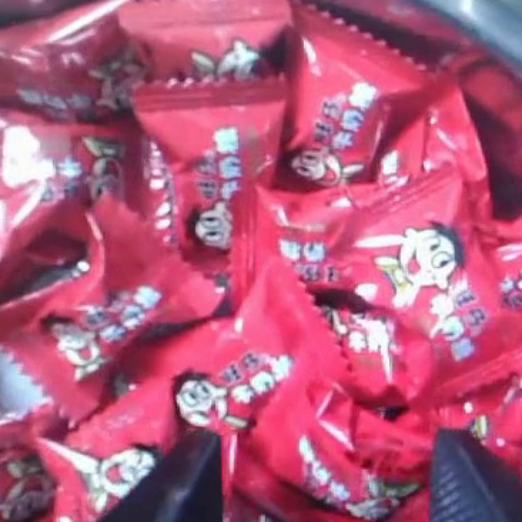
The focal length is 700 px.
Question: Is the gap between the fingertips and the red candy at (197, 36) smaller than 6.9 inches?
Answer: Yes

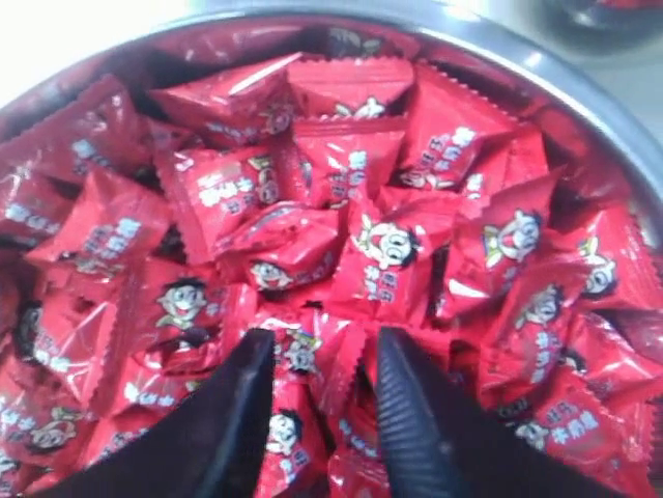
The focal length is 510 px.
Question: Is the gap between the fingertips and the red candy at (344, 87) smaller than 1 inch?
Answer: No

